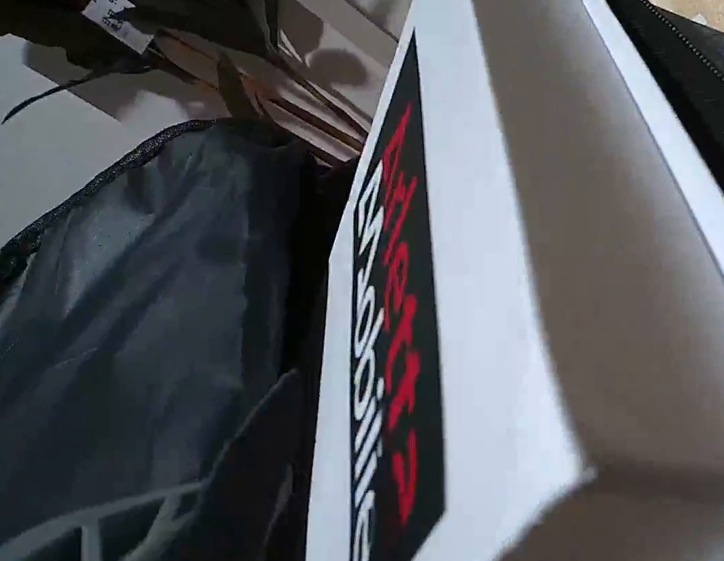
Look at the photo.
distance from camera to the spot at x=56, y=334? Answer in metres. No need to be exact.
Its depth is about 0.3 m.
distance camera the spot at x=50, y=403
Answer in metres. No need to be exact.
Roughly 0.3 m from the viewpoint.
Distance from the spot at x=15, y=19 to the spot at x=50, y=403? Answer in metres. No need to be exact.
Looks like 1.2 m.
